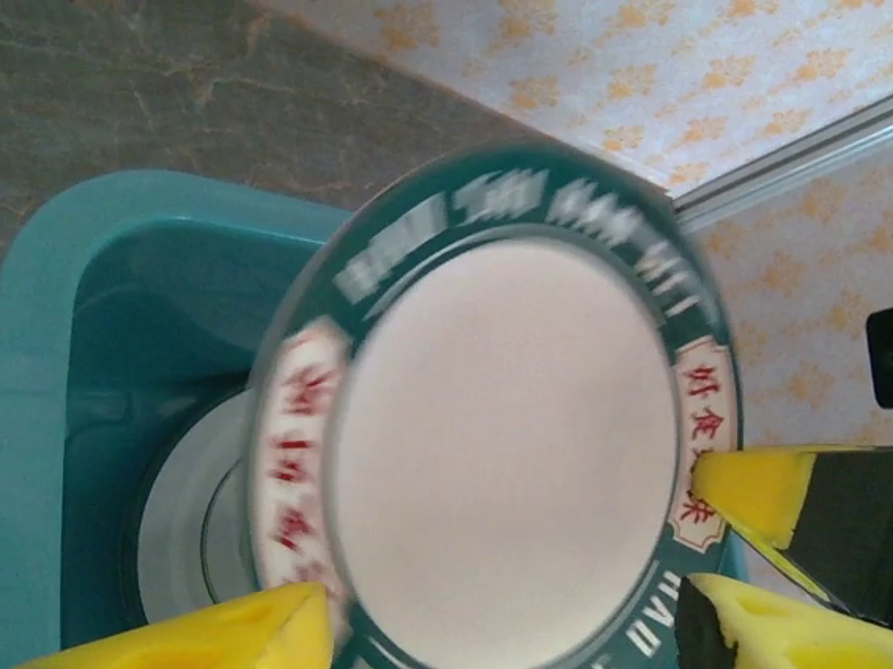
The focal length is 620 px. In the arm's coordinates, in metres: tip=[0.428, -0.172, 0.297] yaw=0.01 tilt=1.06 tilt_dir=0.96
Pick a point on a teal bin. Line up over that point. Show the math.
Teal bin: at (145, 282)
Spot straight below the gripper: (76, 602)
Gap right in the image ~ -0.027 m, after correcting for the viewing angle (in raw pixels, the point is right of the landing spot)
Gap up in the image ~ 0.098 m
Image right, in the arm's axes = (cos(yaw), sin(yaw)) = (cos(0.01), sin(0.01)) = (1.000, 0.010)
Image up, in the arm's axes = (-sin(yaw), cos(yaw)) = (-0.010, 1.000)
Move = gap right * image right + gap up * image up = -0.027 * (1.000, 0.010) + 0.098 * (-0.010, 1.000) = (-0.028, 0.098) m
Goal = tip + move = (0.428, -0.172) + (-0.028, 0.098) = (0.400, -0.074) m
Length of the move = sqrt((-0.028)**2 + 0.098**2) = 0.102 m
Already lined up (within 0.02 m)? 0.102 >= 0.02, so no
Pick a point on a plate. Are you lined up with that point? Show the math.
Plate: at (495, 381)
Spot straight below the gripper: (76, 602)
Gap right in the image ~ 0.059 m
Gap up in the image ~ 0.065 m
Image right, in the arm's axes = (cos(yaw), sin(yaw)) = (cos(0.01), sin(0.01)) = (1.000, 0.010)
Image up, in the arm's axes = (-sin(yaw), cos(yaw)) = (-0.010, 1.000)
Move = gap right * image right + gap up * image up = 0.059 * (1.000, 0.010) + 0.065 * (-0.010, 1.000) = (0.058, 0.066) m
Goal = tip + move = (0.428, -0.172) + (0.058, 0.066) = (0.486, -0.106) m
Length of the move = sqrt(0.058**2 + 0.066**2) = 0.088 m
Lined up (within 0.02 m)? 0.088 >= 0.02, so no
